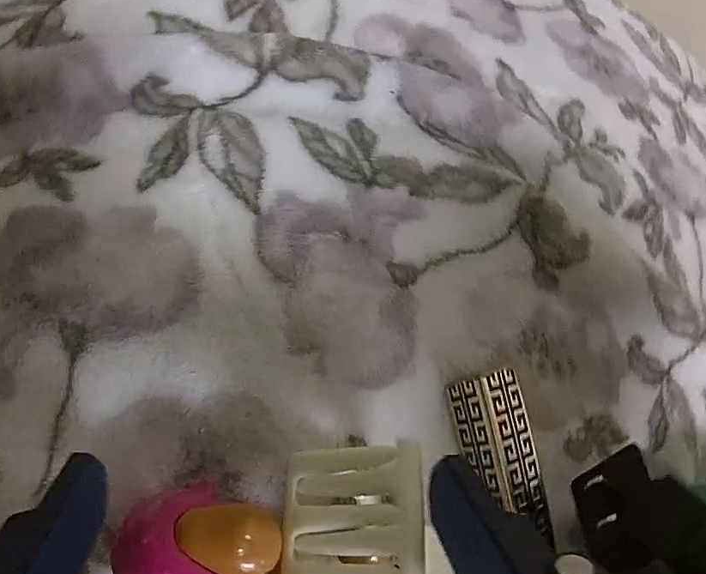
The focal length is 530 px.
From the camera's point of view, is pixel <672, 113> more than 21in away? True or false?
false
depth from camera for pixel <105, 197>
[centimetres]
About 14.6cm.
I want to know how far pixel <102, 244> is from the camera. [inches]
Close to 5.6in.
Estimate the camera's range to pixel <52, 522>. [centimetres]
About 7.1cm from the camera.
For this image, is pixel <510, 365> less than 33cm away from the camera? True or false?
true
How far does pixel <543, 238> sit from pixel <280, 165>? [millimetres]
Just about 102mm.
